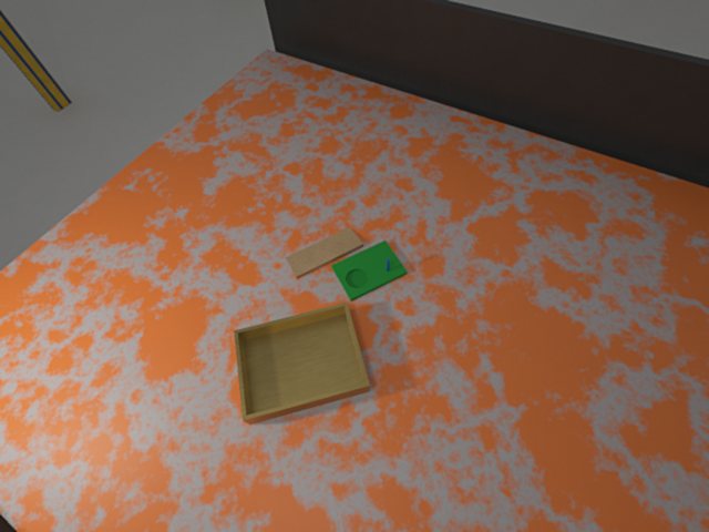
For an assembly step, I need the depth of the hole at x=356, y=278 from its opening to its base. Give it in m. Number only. 0.006
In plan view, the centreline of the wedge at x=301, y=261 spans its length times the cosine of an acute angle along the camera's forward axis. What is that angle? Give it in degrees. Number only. 65
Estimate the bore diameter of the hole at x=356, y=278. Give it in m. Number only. 0.037
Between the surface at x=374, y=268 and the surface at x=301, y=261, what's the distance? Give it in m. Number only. 0.129
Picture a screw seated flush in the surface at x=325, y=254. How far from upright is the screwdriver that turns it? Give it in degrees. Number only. 10
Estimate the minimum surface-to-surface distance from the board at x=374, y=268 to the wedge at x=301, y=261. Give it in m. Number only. 0.009
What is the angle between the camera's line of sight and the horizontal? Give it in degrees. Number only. 59
